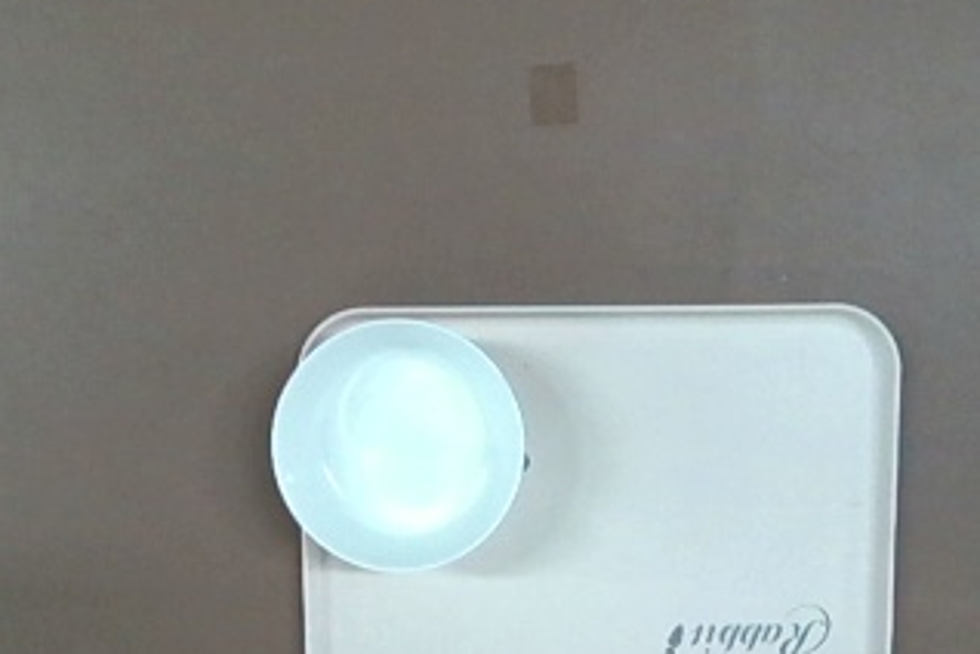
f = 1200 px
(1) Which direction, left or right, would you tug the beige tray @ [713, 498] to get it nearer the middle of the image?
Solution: Left.
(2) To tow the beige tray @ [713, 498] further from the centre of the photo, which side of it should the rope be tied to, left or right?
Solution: Right.
